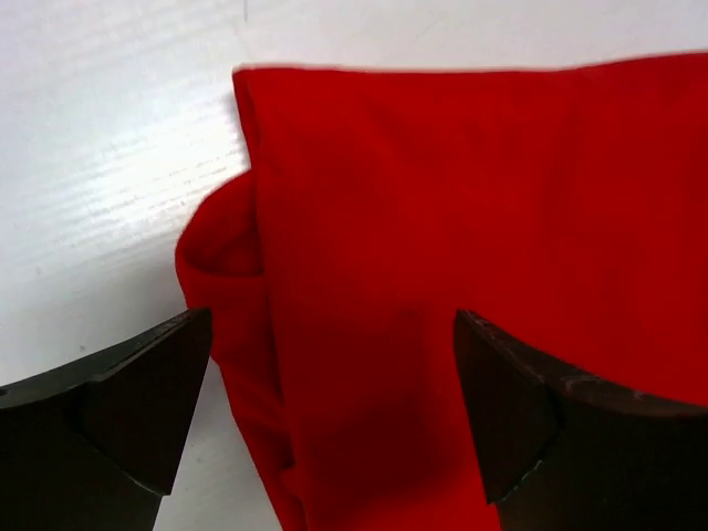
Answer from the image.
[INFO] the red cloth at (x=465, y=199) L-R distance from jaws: right 5.5 cm
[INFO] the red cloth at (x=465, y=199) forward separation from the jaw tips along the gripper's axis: 5.6 cm
